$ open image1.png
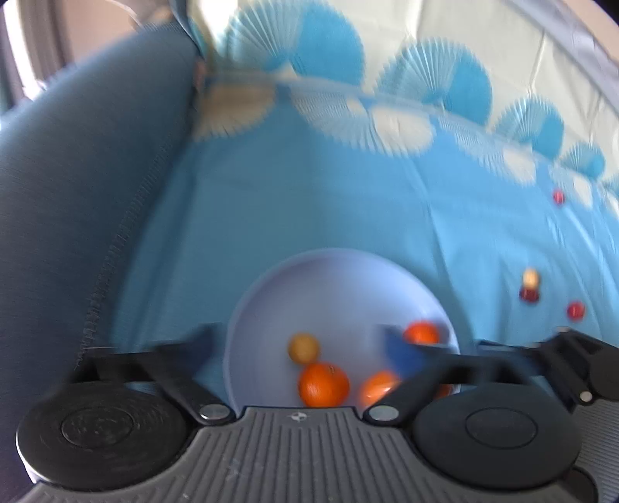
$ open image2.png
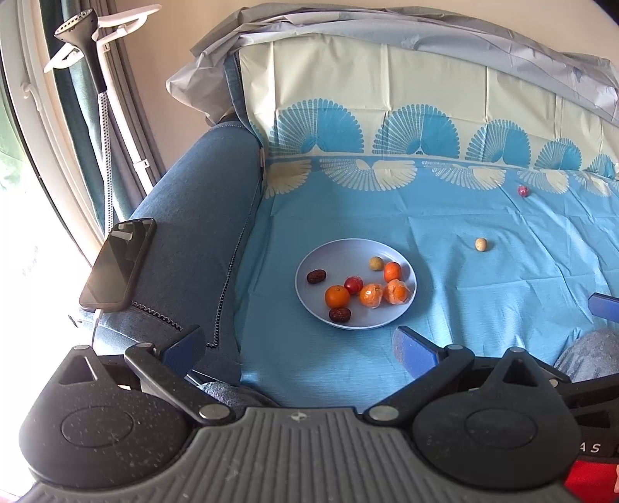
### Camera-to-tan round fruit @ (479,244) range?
Roughly 485 mm.

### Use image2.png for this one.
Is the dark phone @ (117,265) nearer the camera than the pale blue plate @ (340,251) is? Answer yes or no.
Yes.

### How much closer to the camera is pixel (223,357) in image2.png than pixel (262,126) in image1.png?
67 mm.

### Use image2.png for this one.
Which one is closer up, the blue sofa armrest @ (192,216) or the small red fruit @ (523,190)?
The blue sofa armrest.

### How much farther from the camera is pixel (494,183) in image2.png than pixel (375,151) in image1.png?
256 mm.

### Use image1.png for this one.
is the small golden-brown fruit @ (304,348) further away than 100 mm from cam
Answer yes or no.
Yes.

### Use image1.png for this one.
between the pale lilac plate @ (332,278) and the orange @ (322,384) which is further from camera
The pale lilac plate.

